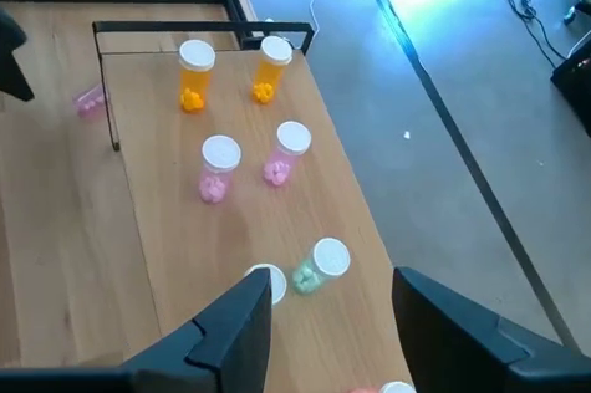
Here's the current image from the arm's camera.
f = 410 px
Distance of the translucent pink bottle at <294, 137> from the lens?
Approx. 30.2cm
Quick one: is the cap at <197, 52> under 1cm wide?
No
